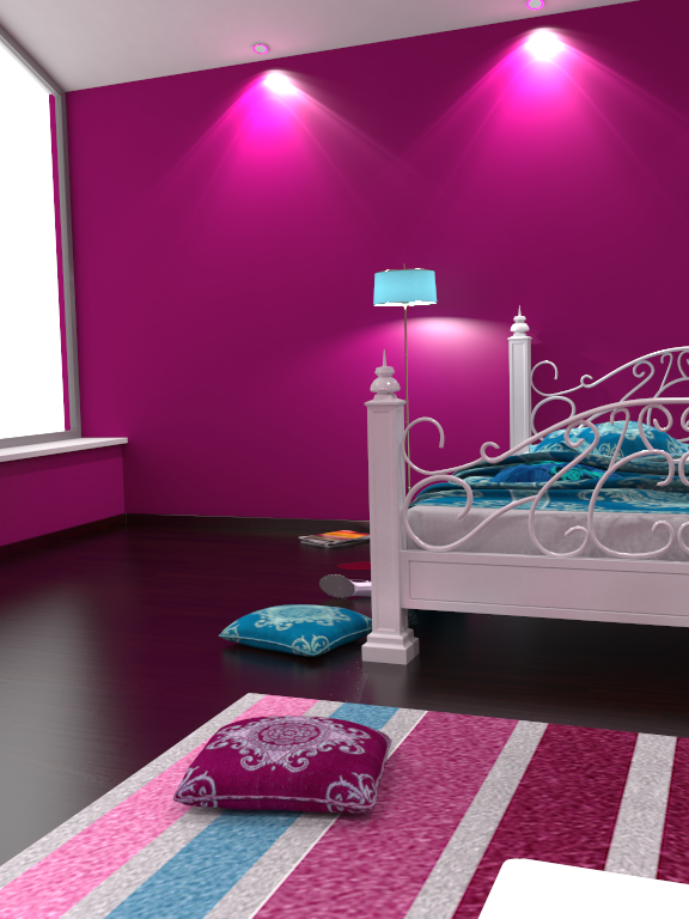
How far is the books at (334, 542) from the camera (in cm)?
534.6
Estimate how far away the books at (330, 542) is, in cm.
534.6
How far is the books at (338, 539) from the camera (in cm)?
535.3
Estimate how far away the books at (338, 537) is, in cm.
534.0
